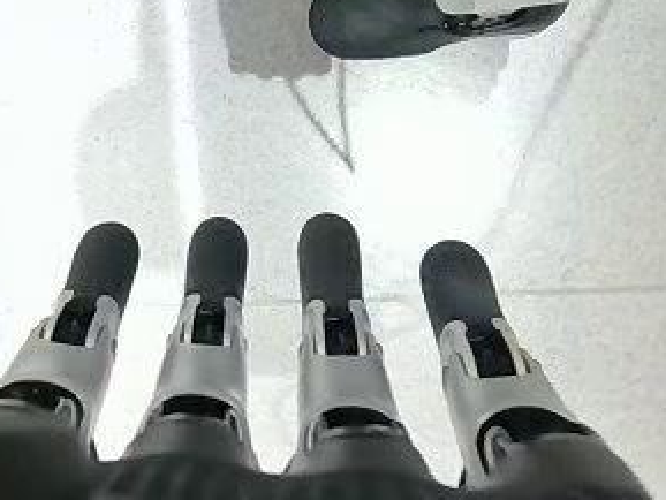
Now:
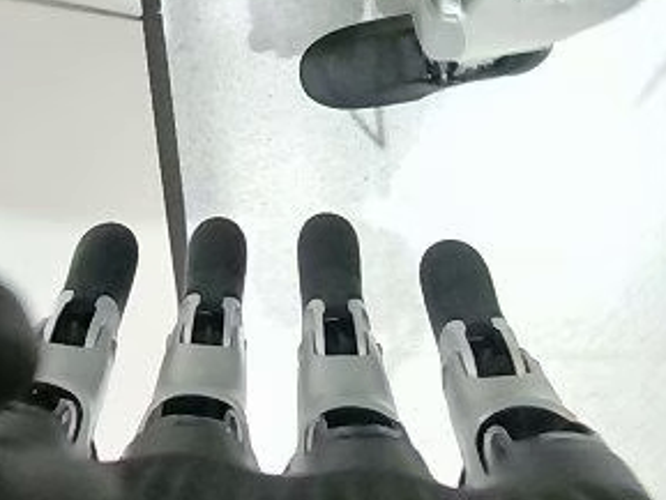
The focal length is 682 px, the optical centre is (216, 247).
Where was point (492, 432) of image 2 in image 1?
on the gripper
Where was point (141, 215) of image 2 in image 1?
out of view
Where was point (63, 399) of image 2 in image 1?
on the gripper
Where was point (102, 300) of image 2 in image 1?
on the gripper
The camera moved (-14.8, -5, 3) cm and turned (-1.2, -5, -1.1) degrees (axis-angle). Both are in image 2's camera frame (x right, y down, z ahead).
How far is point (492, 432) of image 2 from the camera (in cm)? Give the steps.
Same point in image 1: it moves with the camera, so can't triangulate
Depth: about 8.6 cm
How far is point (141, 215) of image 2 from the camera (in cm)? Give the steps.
Same point in image 1: out of view, so can't triangulate
Depth: about 52.1 cm
